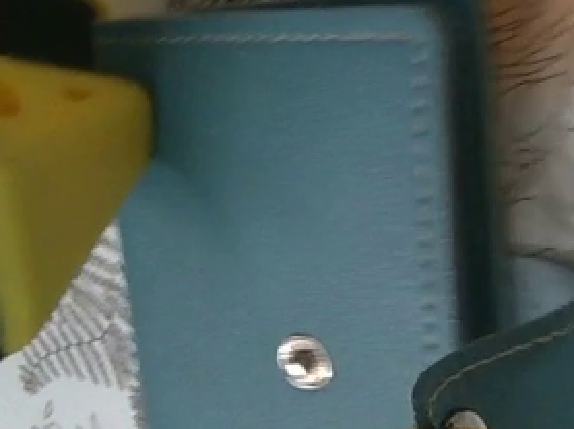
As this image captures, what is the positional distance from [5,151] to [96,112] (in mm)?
19

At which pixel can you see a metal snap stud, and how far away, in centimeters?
(304, 361), 12.8 centimeters

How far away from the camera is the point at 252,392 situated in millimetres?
140

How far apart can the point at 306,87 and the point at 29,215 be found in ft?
0.128

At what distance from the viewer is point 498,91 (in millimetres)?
114

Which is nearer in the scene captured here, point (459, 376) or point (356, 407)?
point (459, 376)

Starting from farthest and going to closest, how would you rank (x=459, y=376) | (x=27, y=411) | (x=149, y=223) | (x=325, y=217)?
(x=27, y=411)
(x=149, y=223)
(x=325, y=217)
(x=459, y=376)

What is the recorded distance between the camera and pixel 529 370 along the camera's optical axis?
4.07 inches

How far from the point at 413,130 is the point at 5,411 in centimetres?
18.4

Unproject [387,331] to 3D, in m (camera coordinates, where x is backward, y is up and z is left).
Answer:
(-0.114, -0.016, -0.014)

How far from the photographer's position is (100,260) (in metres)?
0.193

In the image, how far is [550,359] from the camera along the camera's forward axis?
0.106 m

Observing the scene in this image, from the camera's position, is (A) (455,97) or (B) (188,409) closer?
(A) (455,97)

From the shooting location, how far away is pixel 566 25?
0.105 metres

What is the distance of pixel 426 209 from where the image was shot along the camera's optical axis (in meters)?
0.104

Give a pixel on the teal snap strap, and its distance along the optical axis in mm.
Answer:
(535, 343), 104 mm

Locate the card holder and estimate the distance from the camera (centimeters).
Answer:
(298, 188), 11.8 centimeters

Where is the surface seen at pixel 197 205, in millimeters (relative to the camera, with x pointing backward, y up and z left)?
(-135, 2, 14)

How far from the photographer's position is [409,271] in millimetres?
108

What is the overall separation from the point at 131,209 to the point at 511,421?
0.077m
